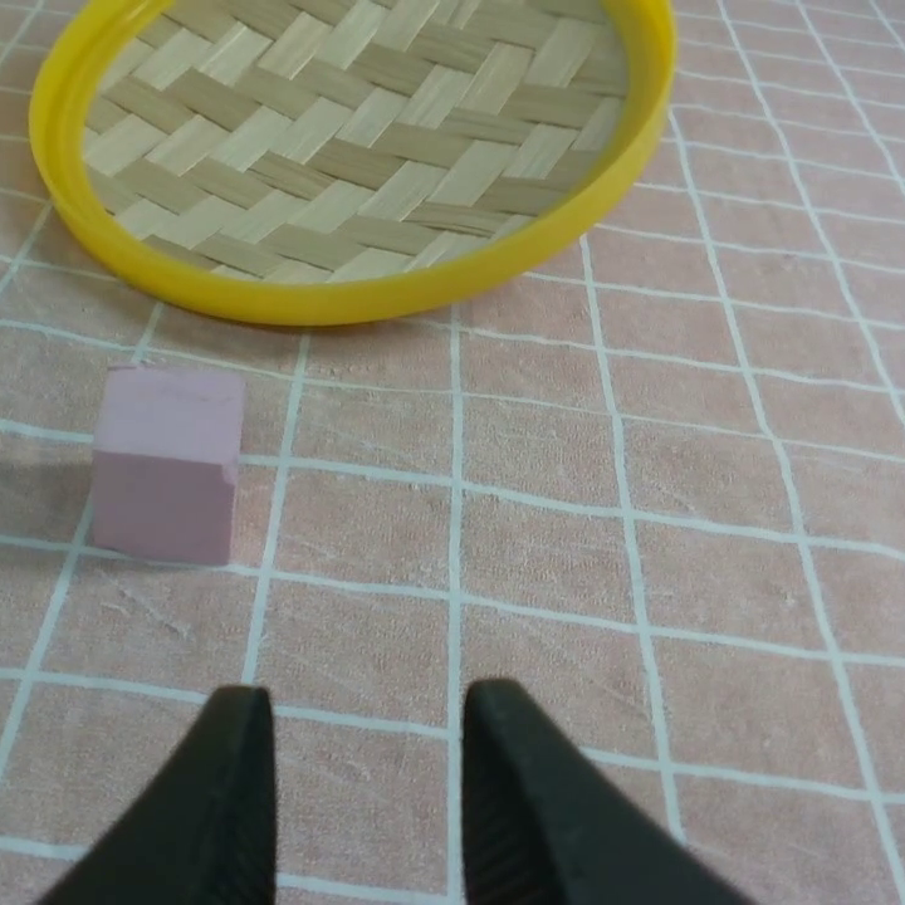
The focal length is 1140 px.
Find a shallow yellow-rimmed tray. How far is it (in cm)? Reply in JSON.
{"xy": [322, 159], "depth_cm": 41.6}
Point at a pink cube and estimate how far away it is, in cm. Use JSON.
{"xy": [171, 410], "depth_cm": 27.7}
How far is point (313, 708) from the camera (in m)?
0.259
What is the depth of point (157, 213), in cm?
39.8
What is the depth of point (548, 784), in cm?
9.2
